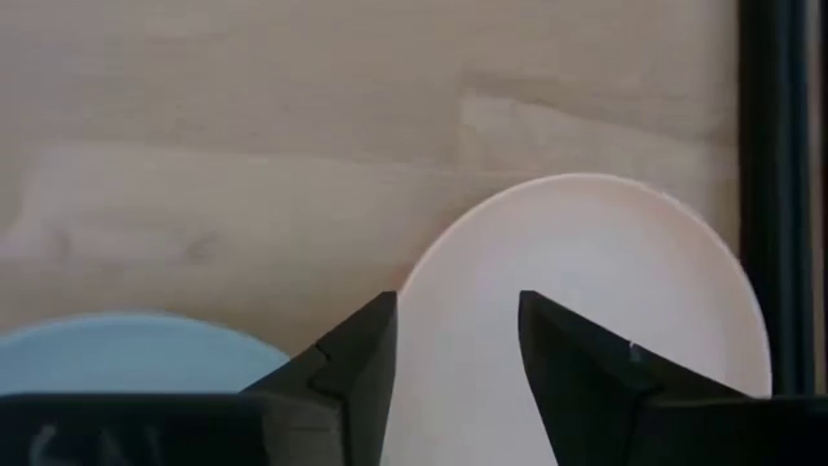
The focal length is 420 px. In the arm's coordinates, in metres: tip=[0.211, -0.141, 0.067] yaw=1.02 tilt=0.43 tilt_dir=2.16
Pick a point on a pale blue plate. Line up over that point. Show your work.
Pale blue plate: at (110, 354)
Going straight down, the gripper lands at: (408, 282)
Error right in the image ≈ -0.108 m
Error up in the image ≈ -0.023 m
Image right, in the arm's axes = (cos(yaw), sin(yaw)) = (cos(1.02), sin(1.02)) = (0.523, 0.852)
Image up, in the arm's axes = (-sin(yaw), cos(yaw)) = (-0.852, 0.523)
Move = error right × image right + error up × image up = -0.108 × (0.523, 0.852) + (-0.023) × (-0.852, 0.523) = (-0.037, -0.104) m
Target = tip + move = (0.211, -0.141) + (-0.037, -0.104) = (0.174, -0.245) m
Length of the move = √((-0.037)² + (-0.104)²) = 0.110 m
Lined up already (within 0.02 m)? 0.110 ≥ 0.02, so no
